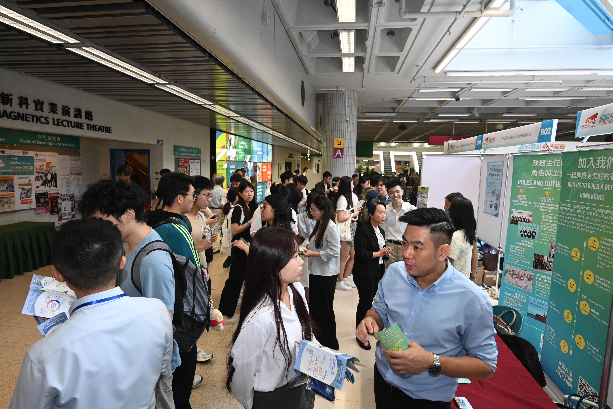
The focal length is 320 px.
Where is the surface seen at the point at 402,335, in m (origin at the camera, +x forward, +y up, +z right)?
(1.31, -0.54, 0.39)

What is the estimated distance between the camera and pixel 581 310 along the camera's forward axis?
8.27 ft

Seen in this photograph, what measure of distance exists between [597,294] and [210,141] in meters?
9.84

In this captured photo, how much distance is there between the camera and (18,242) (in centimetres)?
517

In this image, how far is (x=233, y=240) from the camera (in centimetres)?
425

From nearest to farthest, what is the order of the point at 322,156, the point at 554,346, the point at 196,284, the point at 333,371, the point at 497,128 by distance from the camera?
1. the point at 333,371
2. the point at 196,284
3. the point at 554,346
4. the point at 322,156
5. the point at 497,128

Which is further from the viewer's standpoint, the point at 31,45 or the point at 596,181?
the point at 31,45

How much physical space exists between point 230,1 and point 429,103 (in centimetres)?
1033

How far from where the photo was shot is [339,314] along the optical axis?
4.39 meters

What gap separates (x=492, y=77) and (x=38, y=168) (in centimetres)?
1006

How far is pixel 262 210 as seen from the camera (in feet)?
11.0

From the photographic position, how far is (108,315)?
44.6 inches

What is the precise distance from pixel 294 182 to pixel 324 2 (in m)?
3.17

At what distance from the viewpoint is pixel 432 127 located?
1892 cm

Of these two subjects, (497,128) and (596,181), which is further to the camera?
(497,128)

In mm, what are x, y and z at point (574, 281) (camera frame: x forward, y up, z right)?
(2617, -625, 2193)

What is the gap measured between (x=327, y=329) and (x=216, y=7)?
323cm

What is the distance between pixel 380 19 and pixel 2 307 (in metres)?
6.79

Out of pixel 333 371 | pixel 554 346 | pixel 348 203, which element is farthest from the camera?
pixel 348 203

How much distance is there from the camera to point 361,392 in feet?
9.41

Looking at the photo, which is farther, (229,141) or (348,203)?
(229,141)

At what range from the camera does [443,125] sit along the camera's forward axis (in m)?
17.8

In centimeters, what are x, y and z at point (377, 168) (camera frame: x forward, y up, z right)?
(2794, 311, 624)
